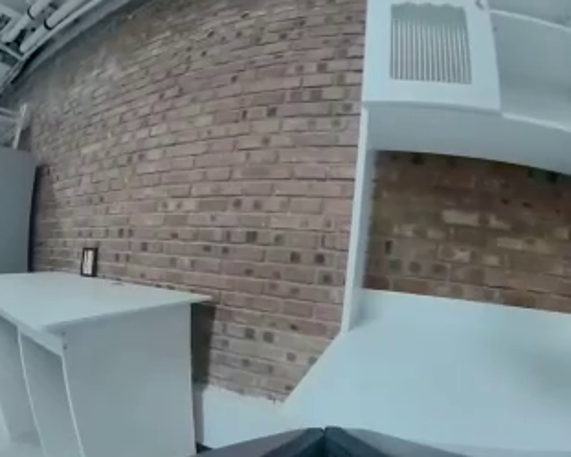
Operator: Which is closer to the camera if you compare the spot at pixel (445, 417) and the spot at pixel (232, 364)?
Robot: The spot at pixel (445, 417)
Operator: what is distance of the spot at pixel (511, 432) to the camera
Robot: 17.0 cm
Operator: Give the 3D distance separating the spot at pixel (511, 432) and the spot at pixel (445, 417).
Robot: 7.5 cm
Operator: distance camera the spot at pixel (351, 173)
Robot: 92.8 cm
